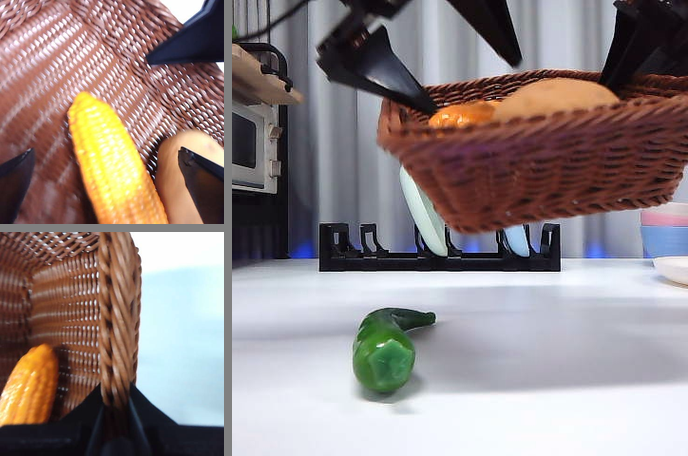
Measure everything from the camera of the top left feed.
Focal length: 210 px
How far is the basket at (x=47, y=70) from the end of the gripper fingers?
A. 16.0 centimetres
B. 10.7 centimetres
B. 10.7 centimetres
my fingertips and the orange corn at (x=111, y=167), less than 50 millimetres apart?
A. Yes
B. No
A. Yes
